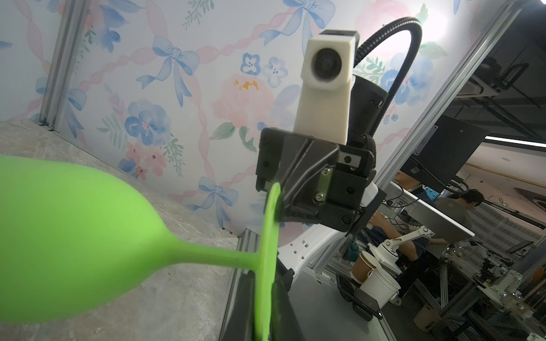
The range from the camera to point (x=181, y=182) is 28.1 in.
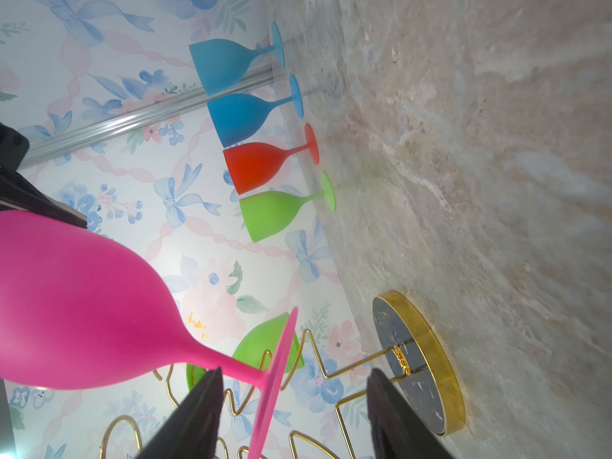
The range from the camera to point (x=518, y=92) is 4.7 in.
